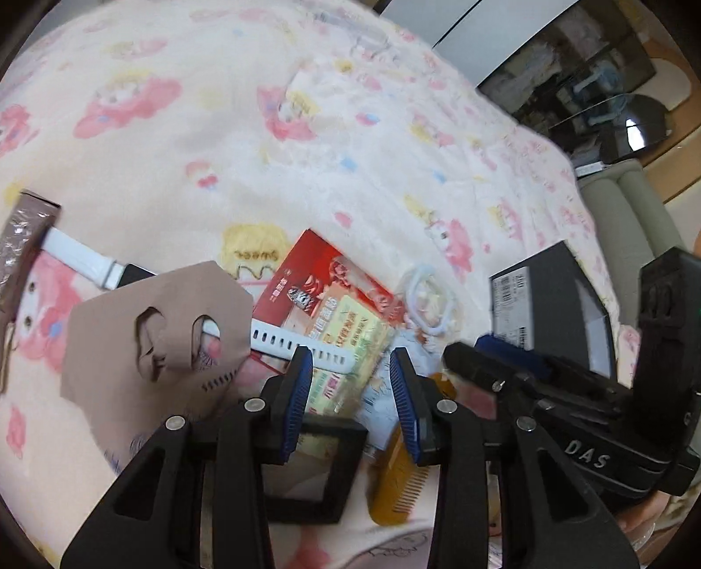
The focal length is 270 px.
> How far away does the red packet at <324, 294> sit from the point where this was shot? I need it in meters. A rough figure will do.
0.17
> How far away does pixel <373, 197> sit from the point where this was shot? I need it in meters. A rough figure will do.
0.23
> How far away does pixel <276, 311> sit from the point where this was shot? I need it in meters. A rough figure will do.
0.15
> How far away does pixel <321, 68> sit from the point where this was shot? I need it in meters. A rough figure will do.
0.29
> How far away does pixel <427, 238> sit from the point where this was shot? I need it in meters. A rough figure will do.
0.24
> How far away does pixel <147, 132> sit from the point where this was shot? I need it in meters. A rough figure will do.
0.12
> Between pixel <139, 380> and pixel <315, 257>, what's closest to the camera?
pixel <139, 380>
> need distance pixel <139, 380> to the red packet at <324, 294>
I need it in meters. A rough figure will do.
0.12
